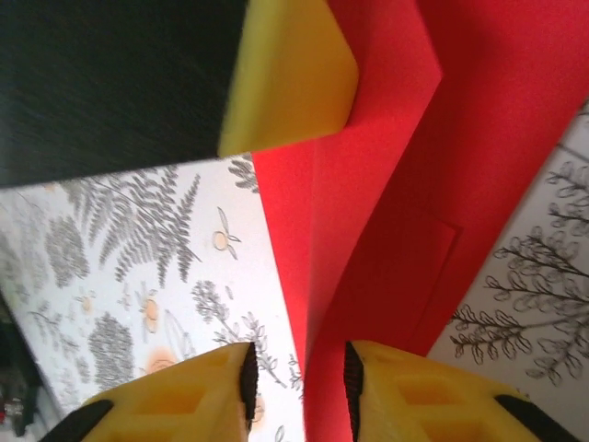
**Question:** At what distance from the camera does the spot at pixel (x=321, y=234) appear in centimetres? A rough figure will do.
**Answer:** Roughly 10 cm

**Question:** Are the camera and the spot at pixel (x=475, y=295) separated by more than 5.1 cm? Yes or no?
**Answer:** Yes

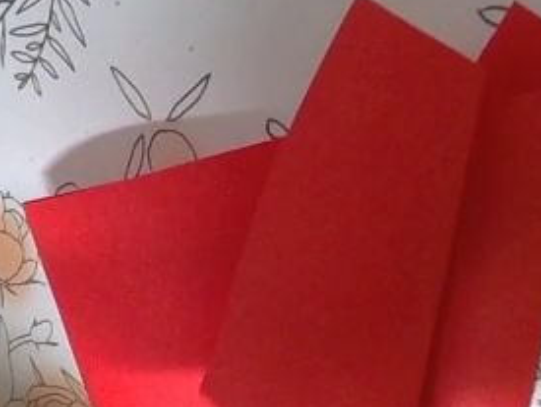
**Question:** At what distance from the camera does the spot at pixel (x=148, y=122) appear in centimetres? A rough figure will do.
**Answer:** Roughly 11 cm

**Question:** Are the camera and the spot at pixel (x=233, y=280) separated by more than 4 cm? Yes or no?
**Answer:** Yes

